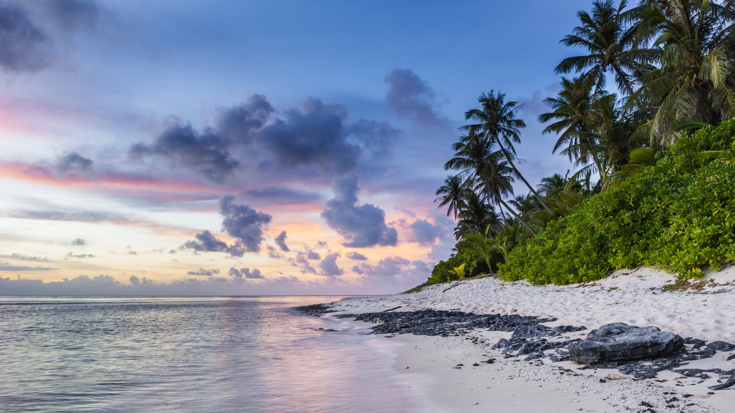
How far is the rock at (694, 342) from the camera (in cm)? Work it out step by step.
Opposite edges: (683, 340), (705, 344)
Physical span ≈ 28.8 cm
Apparent span = √((705 − 683)² + (344 − 340)²) = 22 px
Focal length ≈ 370 px
Distance from the camera = focal length × physical span / apparent span = 370 × 28.8 / 22 = 484.4 cm
